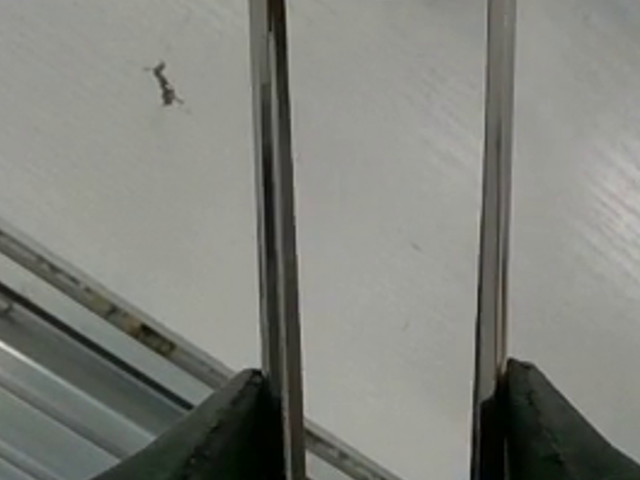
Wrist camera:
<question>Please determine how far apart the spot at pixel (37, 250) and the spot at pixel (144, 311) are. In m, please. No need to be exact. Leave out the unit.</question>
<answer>0.04</answer>
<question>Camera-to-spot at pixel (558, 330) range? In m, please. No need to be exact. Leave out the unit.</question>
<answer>0.28</answer>
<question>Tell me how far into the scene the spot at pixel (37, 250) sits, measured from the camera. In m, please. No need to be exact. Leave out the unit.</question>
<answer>0.31</answer>
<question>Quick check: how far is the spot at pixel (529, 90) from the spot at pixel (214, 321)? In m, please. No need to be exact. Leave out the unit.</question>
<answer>0.12</answer>
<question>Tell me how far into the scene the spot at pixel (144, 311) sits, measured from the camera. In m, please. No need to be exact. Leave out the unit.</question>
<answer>0.31</answer>
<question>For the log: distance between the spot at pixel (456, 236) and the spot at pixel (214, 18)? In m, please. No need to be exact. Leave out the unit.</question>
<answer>0.09</answer>
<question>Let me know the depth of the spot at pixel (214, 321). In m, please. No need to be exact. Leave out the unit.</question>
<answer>0.31</answer>
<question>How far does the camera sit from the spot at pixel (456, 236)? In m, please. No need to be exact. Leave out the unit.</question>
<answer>0.27</answer>
